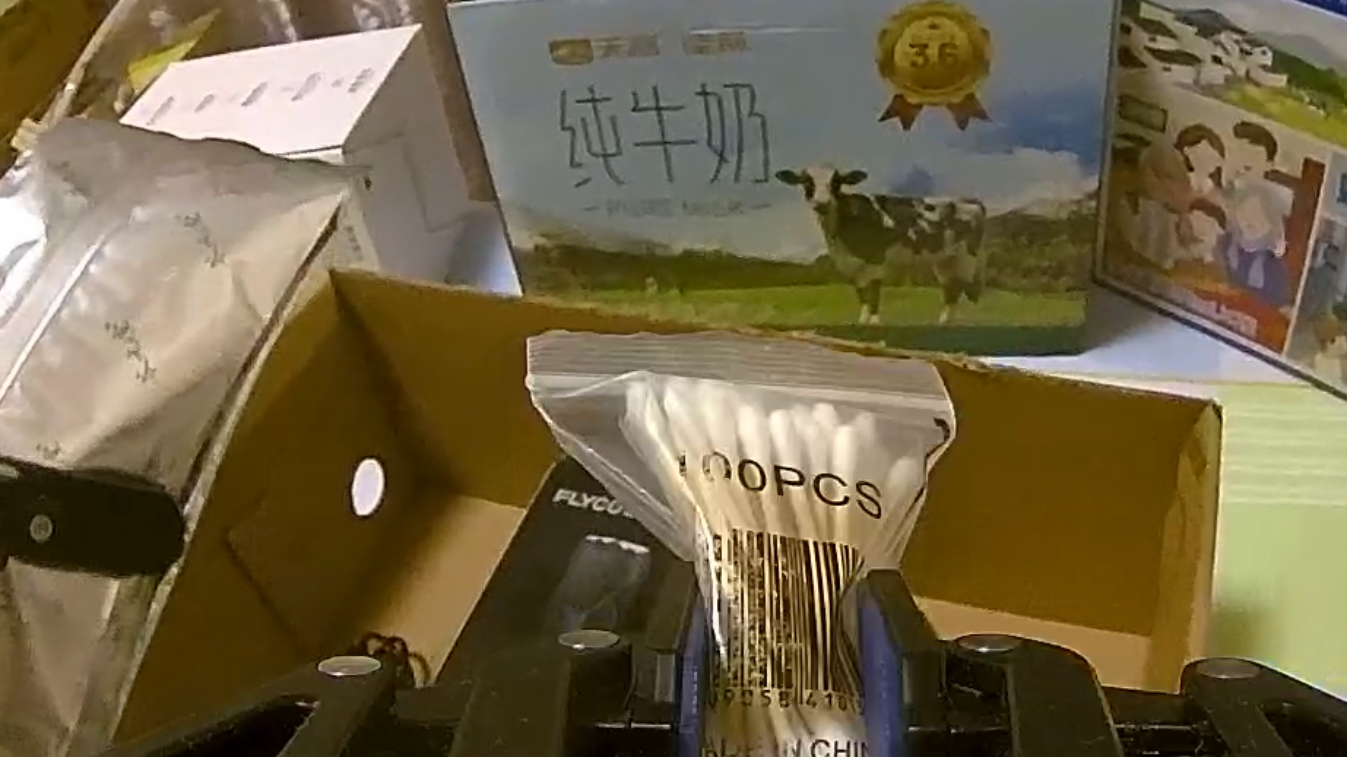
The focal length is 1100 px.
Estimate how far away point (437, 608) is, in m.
0.43
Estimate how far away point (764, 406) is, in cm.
15.1
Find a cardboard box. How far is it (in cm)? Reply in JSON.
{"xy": [750, 103], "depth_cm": 44.0}
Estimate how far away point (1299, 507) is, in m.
0.43
